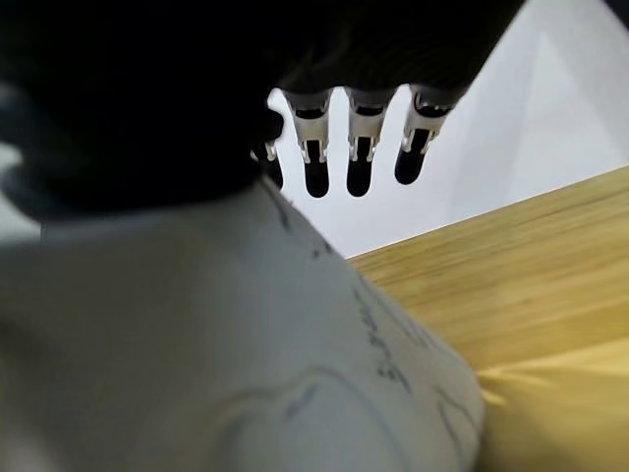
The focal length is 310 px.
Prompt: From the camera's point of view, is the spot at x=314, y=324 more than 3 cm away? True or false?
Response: true

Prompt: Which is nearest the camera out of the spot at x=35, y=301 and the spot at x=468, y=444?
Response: the spot at x=35, y=301

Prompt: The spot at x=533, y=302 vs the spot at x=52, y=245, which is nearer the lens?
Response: the spot at x=52, y=245

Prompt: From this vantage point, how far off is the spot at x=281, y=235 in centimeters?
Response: 6.7 cm

